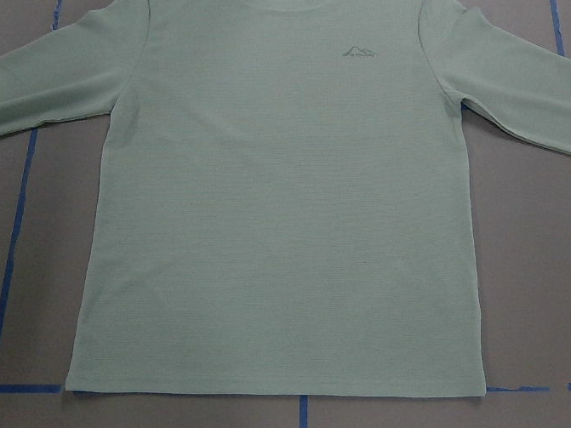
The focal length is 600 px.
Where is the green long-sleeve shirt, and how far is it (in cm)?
(281, 202), 84.6 cm
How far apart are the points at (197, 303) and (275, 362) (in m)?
0.129
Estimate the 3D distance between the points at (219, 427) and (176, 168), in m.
0.354
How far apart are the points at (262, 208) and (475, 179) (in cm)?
30.9
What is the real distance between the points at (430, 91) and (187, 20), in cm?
39.8
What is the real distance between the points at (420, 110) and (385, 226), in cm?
19.2
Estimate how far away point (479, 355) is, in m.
0.768
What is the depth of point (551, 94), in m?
0.905
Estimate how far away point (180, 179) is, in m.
0.854
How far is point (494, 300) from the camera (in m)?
0.798
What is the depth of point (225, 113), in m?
0.895
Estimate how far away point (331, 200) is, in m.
0.848
